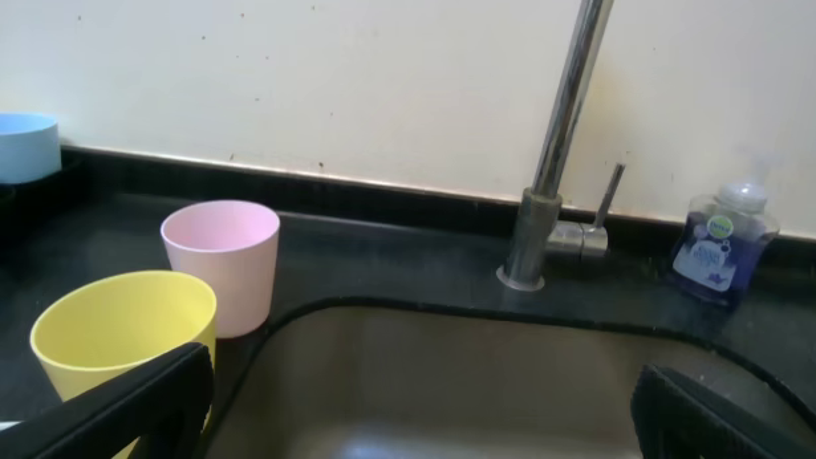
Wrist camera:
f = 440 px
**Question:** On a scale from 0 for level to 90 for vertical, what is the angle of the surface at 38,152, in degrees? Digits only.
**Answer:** 85

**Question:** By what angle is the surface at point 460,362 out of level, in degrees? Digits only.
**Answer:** 84

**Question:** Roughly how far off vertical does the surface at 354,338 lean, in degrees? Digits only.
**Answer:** 11

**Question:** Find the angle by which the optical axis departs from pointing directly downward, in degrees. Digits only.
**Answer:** 61

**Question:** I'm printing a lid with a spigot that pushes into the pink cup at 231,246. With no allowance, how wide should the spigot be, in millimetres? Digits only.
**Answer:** 66

